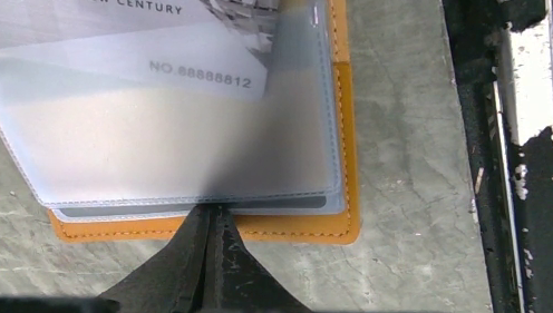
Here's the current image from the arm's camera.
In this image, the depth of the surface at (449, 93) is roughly 12cm.
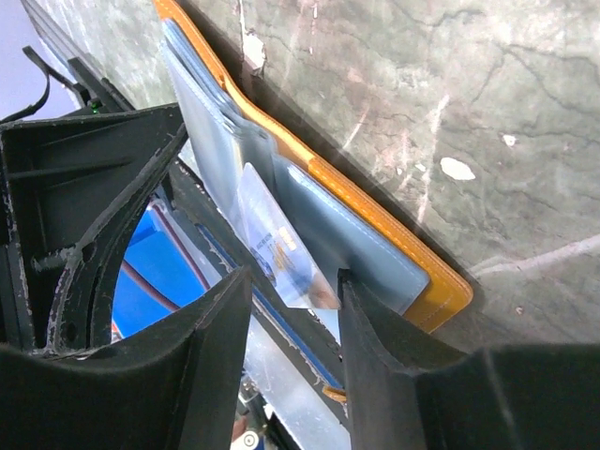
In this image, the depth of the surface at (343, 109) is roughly 11cm.
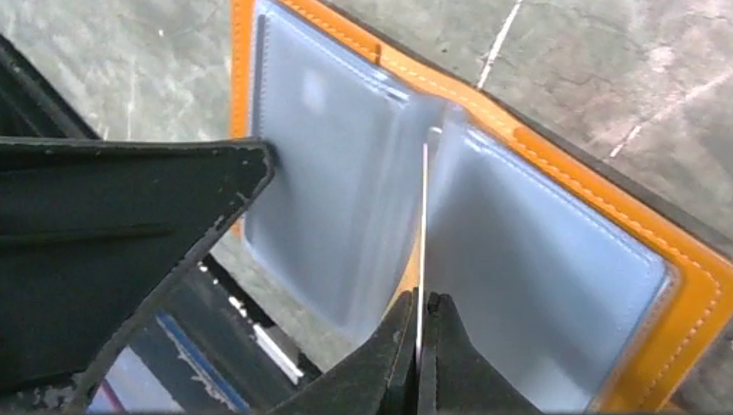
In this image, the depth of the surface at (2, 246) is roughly 16cm.
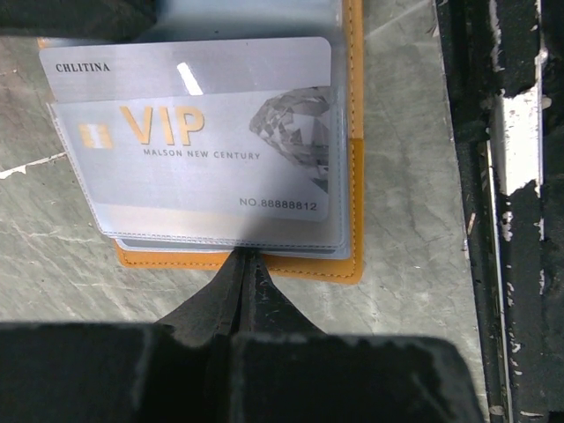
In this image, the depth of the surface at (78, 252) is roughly 18cm.
